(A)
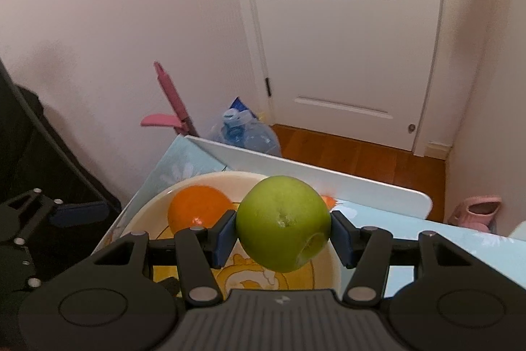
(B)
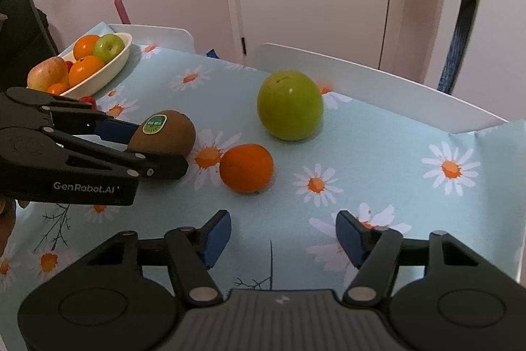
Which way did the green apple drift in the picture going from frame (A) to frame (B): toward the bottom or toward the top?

Toward the top

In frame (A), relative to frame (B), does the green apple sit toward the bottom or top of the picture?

Bottom

